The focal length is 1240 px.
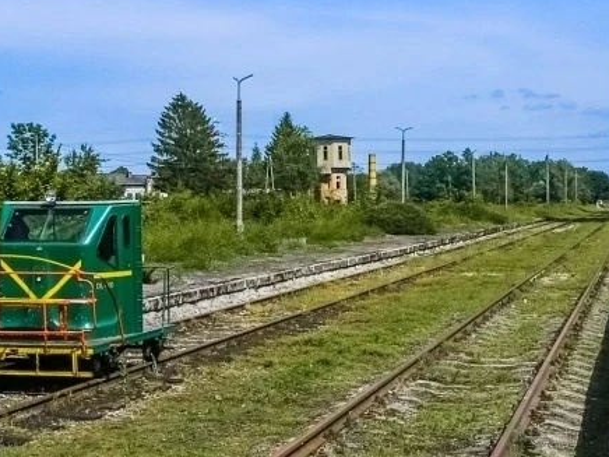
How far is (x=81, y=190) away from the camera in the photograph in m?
30.7

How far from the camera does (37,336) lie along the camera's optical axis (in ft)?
41.1

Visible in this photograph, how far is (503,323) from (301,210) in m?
34.7

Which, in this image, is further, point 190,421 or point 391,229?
point 391,229

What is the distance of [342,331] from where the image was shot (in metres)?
17.4

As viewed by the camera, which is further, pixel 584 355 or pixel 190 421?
pixel 584 355

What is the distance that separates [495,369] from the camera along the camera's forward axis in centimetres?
1363

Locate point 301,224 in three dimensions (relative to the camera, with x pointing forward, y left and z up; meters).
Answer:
(49.85, 0.13, 0.17)

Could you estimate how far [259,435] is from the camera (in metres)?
9.93

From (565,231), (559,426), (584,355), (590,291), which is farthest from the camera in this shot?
(565,231)

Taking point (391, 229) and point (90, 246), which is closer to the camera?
point (90, 246)

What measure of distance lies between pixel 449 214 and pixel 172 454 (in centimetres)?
6790

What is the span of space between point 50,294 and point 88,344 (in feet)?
2.32

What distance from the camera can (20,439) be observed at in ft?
32.7

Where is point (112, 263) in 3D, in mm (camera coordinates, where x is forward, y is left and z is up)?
(13122, 1986, -362)

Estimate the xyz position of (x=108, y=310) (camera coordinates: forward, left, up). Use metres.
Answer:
(13.06, 2.02, -0.85)

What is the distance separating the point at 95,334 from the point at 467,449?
188 inches

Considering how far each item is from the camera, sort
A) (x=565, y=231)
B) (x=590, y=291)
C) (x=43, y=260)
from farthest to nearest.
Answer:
(x=565, y=231) > (x=590, y=291) > (x=43, y=260)

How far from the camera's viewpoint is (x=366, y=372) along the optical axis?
1336cm

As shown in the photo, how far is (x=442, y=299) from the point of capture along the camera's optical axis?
22372 millimetres

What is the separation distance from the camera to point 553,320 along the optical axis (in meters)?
18.7

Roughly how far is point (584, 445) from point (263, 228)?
34738 mm

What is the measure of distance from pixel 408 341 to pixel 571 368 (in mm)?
2822
